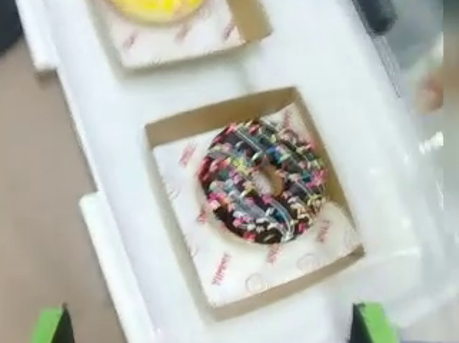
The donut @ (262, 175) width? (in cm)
8.9 cm
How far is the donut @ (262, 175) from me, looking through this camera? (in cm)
36.5 cm
